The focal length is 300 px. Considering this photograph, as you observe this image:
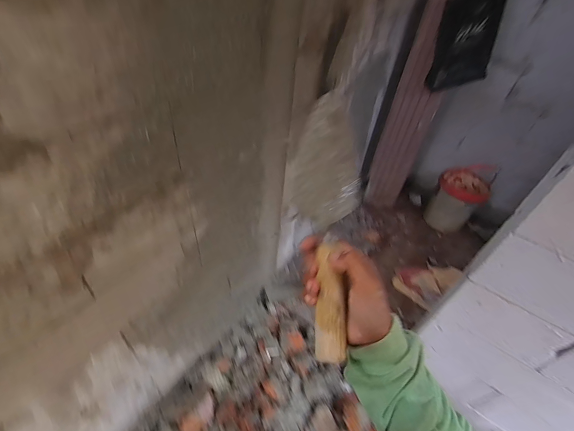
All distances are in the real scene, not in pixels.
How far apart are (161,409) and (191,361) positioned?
0.223m

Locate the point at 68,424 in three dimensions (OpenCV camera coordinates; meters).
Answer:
(-0.638, 0.610, 0.880)

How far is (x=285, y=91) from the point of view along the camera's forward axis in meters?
0.977

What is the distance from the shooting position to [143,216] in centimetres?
73.4

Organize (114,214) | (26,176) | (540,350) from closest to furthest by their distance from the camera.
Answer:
(26,176) → (114,214) → (540,350)

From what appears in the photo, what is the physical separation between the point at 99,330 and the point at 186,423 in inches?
27.44

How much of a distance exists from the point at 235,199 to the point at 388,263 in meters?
1.310

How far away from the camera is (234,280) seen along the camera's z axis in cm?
135.1

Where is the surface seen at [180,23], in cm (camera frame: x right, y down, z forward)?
(-20.1, -36.4, 57.2)

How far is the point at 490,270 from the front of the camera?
79.4 centimetres

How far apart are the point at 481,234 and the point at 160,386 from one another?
2.283 m

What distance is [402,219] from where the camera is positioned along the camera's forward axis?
2.231m

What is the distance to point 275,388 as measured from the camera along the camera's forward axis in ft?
4.521

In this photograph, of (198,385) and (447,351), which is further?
(198,385)

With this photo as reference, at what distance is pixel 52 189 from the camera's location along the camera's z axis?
0.537 metres

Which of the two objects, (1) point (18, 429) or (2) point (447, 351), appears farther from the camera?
(2) point (447, 351)

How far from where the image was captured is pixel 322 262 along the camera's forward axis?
1.104 ft

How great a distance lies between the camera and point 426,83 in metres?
1.611

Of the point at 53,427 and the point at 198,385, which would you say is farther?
the point at 198,385

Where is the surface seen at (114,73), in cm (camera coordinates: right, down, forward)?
(-30.0, -24.7, 52.5)

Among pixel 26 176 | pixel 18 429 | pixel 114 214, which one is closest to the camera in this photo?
pixel 26 176

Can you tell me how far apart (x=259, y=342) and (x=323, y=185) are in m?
1.351

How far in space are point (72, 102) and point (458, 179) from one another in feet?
7.683
